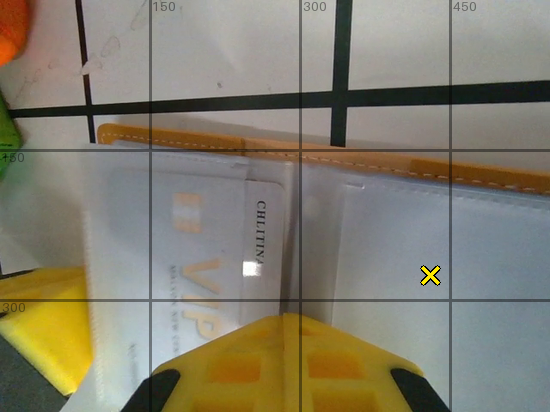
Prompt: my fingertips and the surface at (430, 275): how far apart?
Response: 0.042 meters

